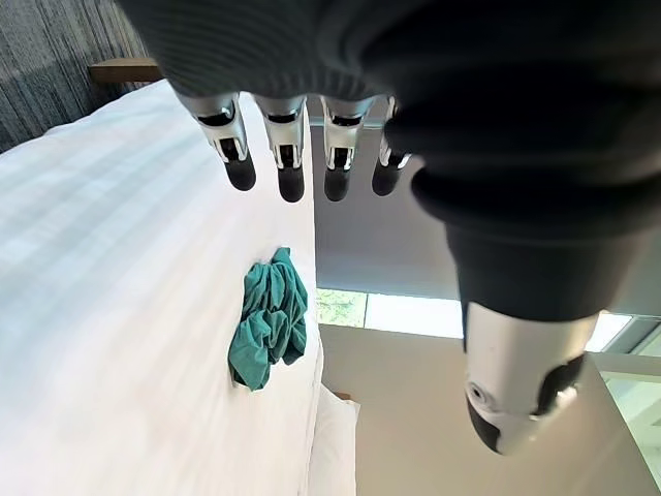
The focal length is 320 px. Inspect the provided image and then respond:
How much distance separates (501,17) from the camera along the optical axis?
0.043 m

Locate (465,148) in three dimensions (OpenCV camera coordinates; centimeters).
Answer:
(2.1, -2.0, 5.4)

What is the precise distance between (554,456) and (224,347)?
1480 mm

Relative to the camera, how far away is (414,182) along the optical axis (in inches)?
2.61

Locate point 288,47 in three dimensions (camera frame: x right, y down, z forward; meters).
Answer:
(-0.009, -0.041, 0.061)

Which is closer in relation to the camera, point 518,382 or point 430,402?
point 518,382

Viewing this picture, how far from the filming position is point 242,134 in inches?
5.62

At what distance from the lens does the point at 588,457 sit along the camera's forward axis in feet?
4.340

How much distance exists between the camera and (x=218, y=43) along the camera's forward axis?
63 mm

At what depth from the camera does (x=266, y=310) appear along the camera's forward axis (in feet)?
1.913

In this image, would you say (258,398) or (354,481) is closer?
(258,398)

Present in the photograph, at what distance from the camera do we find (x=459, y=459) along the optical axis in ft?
4.262

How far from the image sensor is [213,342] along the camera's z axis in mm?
477

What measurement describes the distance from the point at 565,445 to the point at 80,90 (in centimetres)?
209.0

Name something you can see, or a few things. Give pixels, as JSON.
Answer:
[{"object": "green garment", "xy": [272, 324]}]

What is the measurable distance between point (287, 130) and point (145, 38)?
8.2 centimetres

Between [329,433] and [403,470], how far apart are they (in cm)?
31.7
